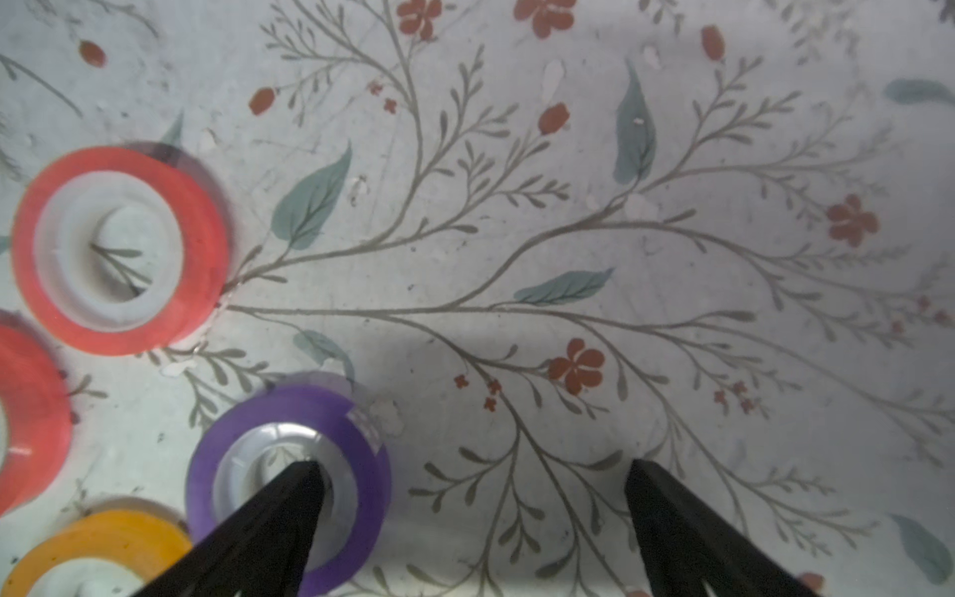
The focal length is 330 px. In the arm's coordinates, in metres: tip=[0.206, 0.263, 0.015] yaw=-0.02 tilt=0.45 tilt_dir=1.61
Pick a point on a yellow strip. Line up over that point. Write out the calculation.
Yellow strip: at (127, 538)
Spot straight below the gripper: (476, 473)
Gap right in the image ≈ -0.100 m
Gap up in the image ≈ -0.016 m
Image right, in the arm's axes = (cos(yaw), sin(yaw)) = (cos(-0.02), sin(-0.02)) = (1.000, -0.020)
Image up, in the arm's axes = (-sin(yaw), cos(yaw)) = (0.020, 1.000)
Move = gap right · image right + gap up · image up = -0.100 · (1.000, -0.020) + (-0.016) · (0.020, 1.000) = (-0.100, -0.014) m
Target = tip + move = (0.206, 0.263) + (-0.100, -0.014) = (0.106, 0.249) m
Distance to move = √((-0.100)² + (-0.014)²) = 0.101 m
Lined up already (within 0.02 m)? 0.101 ≥ 0.02, so no
